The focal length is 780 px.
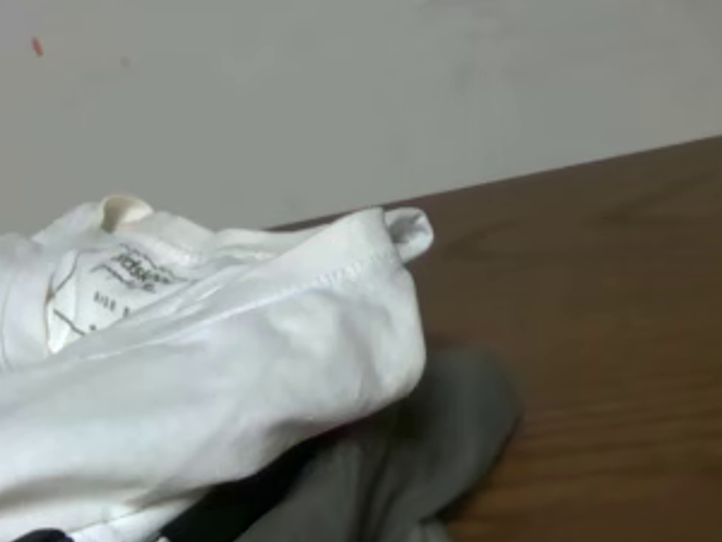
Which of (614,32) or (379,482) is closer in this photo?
(379,482)

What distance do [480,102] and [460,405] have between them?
1.062 feet

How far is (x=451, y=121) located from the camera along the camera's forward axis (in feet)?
1.965

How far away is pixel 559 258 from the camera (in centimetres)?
49.3

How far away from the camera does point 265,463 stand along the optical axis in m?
0.229

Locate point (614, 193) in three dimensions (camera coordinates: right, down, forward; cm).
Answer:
(18.6, -5.6, 55.6)

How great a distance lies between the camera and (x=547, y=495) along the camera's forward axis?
0.322 m

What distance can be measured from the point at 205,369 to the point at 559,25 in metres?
0.441

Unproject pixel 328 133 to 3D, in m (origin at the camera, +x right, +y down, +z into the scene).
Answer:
(-0.022, -0.103, 0.602)

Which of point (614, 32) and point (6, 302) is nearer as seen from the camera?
point (6, 302)

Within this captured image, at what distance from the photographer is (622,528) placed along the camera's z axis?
298mm

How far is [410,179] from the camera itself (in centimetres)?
61.9

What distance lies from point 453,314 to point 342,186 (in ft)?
0.638

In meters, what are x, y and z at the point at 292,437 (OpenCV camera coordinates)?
(-0.019, 0.049, 0.232)

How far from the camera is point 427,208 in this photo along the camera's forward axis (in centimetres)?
60.4

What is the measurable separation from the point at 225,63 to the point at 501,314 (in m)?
0.278

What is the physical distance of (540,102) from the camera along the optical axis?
59.4 centimetres

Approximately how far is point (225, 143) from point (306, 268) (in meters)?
0.365

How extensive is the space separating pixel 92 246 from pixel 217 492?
0.453 feet

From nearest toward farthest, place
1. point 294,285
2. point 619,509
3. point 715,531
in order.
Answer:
point 294,285, point 715,531, point 619,509

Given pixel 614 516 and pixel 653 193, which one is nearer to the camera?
pixel 614 516

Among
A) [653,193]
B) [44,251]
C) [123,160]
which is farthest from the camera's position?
[123,160]

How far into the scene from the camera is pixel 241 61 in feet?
1.893
